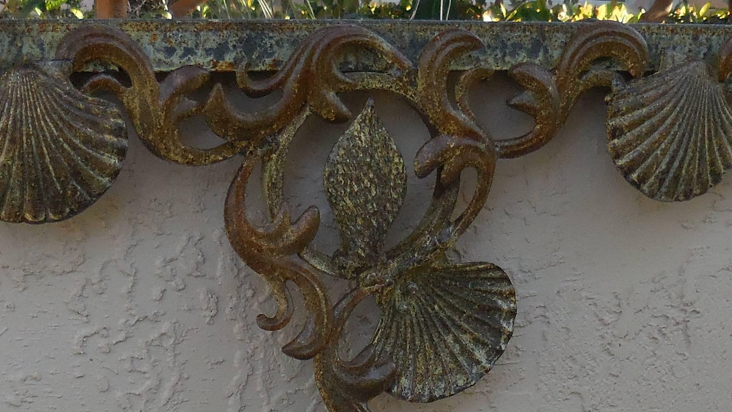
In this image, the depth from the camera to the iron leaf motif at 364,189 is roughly 65cm.
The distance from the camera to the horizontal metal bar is 63cm.
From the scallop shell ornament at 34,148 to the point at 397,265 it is 23cm.
